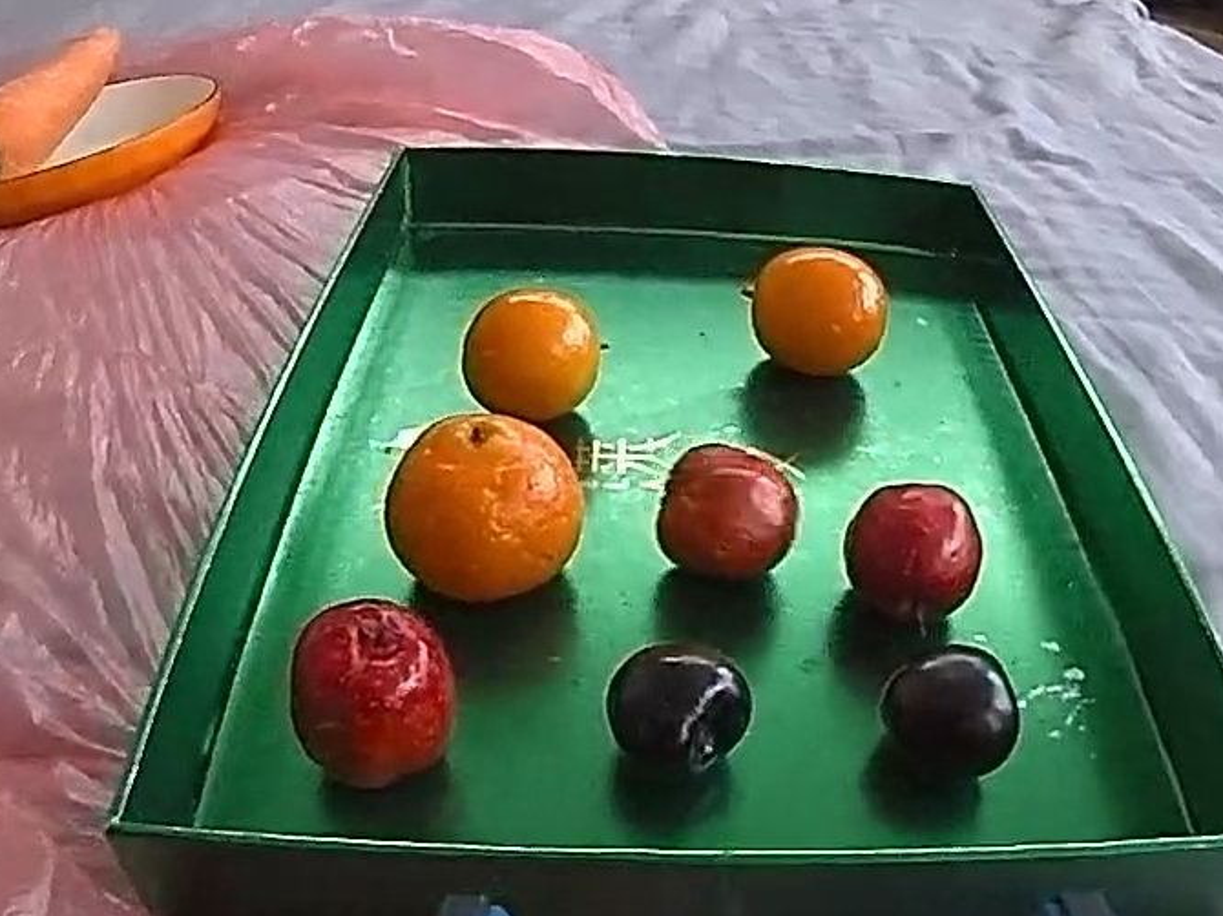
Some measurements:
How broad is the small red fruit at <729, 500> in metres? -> 0.031 m
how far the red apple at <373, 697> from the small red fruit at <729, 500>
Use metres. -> 0.092 m
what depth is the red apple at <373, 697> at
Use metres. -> 0.201 m
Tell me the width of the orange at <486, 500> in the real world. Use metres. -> 0.044 m
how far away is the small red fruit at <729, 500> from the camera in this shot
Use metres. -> 0.252 m
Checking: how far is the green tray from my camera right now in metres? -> 0.241 m
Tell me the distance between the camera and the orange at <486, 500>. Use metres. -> 0.236 m
